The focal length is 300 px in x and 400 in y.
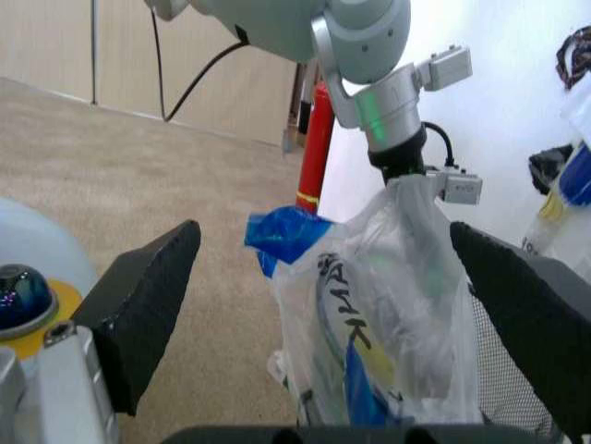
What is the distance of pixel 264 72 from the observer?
217.2 cm

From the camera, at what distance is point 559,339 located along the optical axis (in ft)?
0.242

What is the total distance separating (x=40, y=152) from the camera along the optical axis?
1.190 m

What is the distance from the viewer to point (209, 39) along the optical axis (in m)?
2.003

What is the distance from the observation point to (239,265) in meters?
0.877

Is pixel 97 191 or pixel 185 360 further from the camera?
pixel 97 191

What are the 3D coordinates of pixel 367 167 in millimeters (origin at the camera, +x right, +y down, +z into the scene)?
(233, -128, 909)

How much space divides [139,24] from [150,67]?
19.9 cm

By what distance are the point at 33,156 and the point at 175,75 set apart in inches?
42.28

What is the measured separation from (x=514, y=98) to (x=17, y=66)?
2.526m

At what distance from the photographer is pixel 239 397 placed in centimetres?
53.2

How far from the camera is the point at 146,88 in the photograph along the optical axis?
79.91 inches

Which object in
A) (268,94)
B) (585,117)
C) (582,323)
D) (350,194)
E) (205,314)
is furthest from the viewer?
(268,94)

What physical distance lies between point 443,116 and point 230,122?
1785 mm

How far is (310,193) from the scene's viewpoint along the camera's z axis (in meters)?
1.215

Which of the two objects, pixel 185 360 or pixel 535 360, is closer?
pixel 535 360

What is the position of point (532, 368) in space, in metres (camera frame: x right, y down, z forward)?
(0.067, 0.030, 0.082)

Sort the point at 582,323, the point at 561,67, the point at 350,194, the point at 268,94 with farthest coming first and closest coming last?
1. the point at 268,94
2. the point at 350,194
3. the point at 561,67
4. the point at 582,323

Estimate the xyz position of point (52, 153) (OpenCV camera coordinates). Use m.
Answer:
(-0.975, -0.218, 1.218)

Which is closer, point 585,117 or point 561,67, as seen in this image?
point 585,117

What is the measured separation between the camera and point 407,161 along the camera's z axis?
0.347m

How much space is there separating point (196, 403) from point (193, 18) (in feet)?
6.465

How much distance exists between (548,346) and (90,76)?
2438mm
